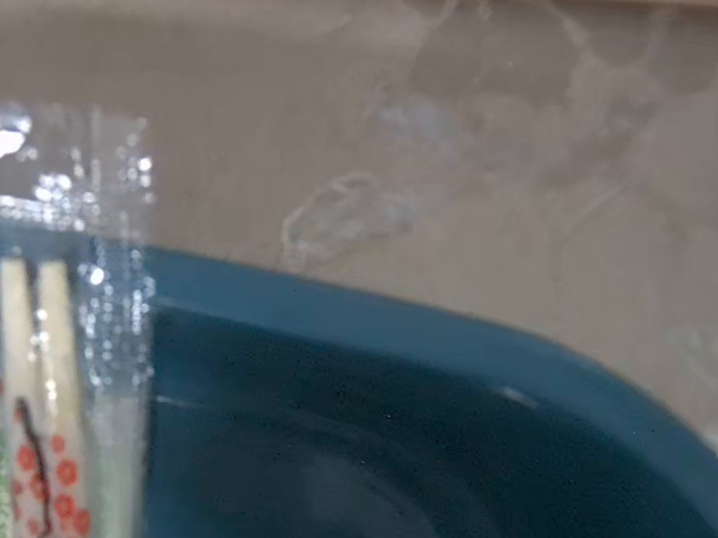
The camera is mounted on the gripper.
Point (245, 118) is at a depth of 145 mm.
As the crow flies, point (641, 333) to point (245, 118) is 84 mm.
Point (641, 333) and point (72, 422) differ in depth, and the closer of them is point (72, 422).
Of the two, point (295, 297) and point (174, 90), the farther is point (174, 90).
The range from the camera to point (94, 22) is 142 mm.
The vector from point (72, 422) to point (94, 22) has a length of 91 mm.
Along the camera's viewing axis, point (147, 12) is 144 mm out.
